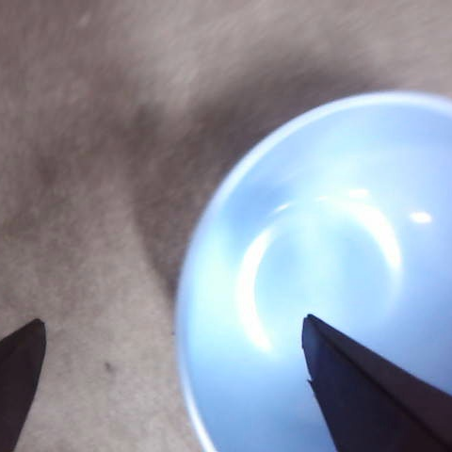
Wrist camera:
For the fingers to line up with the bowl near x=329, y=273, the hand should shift 0.060 m to the right.
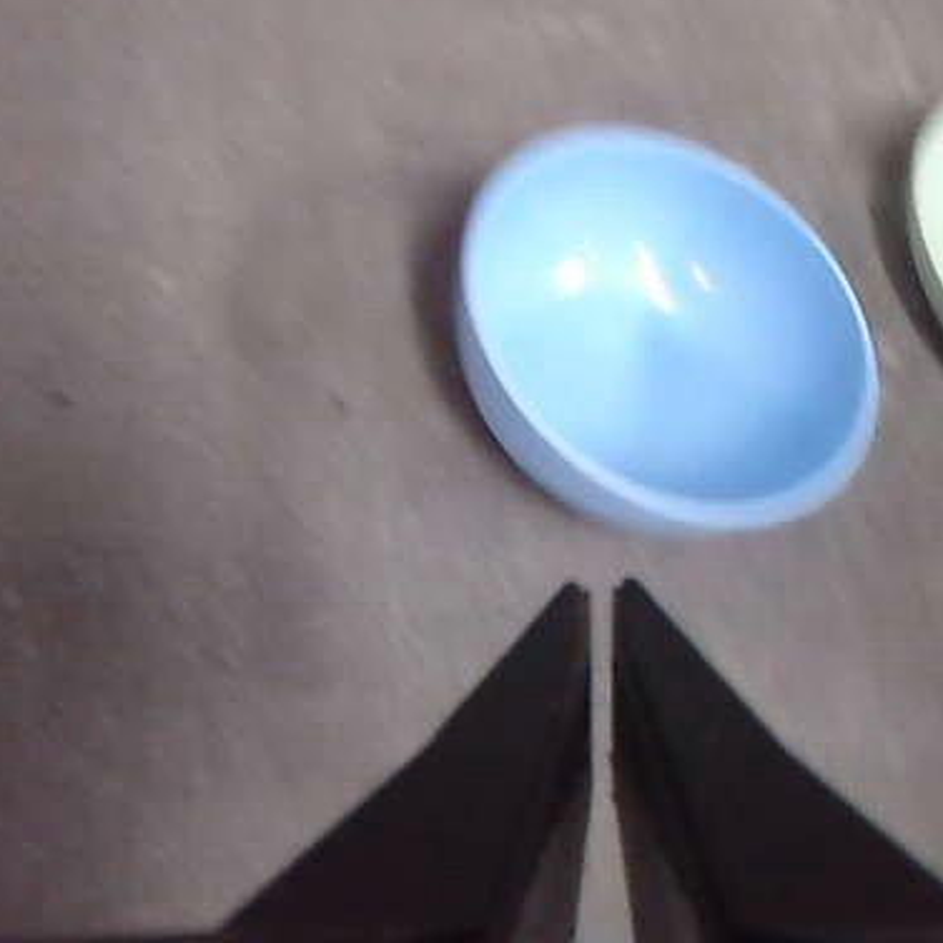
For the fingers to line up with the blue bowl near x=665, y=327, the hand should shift 0.020 m to the right.
